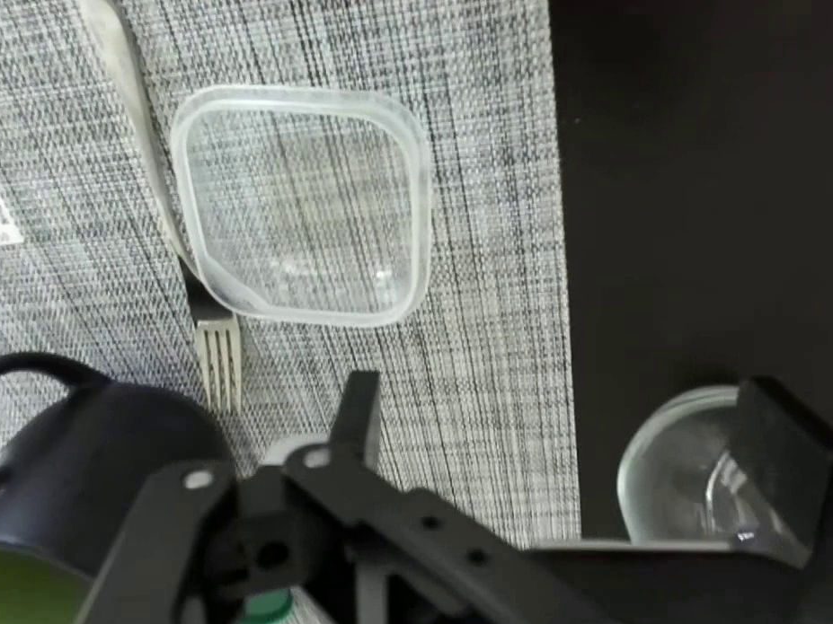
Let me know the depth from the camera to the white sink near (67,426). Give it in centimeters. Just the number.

Not found.

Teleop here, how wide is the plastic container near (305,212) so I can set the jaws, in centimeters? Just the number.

10.3

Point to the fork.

(218,358)

